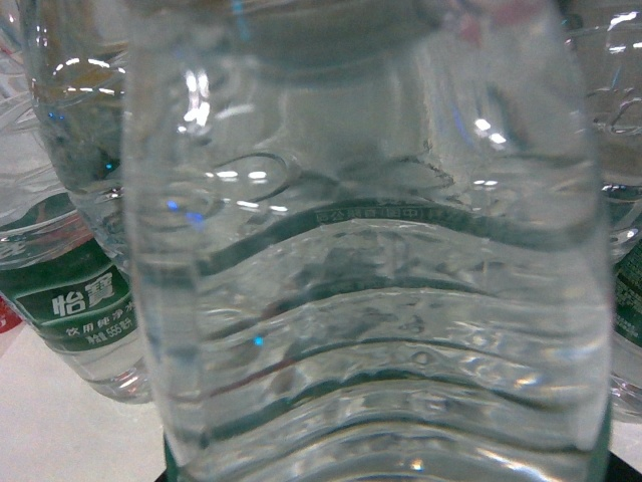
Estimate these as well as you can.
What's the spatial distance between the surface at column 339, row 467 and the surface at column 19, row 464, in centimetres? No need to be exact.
Around 21 cm.

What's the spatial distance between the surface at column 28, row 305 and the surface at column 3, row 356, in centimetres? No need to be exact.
Around 15 cm.

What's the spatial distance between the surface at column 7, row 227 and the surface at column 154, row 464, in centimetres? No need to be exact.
Around 14 cm.

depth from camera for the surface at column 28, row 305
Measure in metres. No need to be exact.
Around 0.16 m.

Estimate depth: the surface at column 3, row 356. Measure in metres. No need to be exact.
Around 0.26 m.

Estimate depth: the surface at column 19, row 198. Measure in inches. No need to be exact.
Around 5 in.

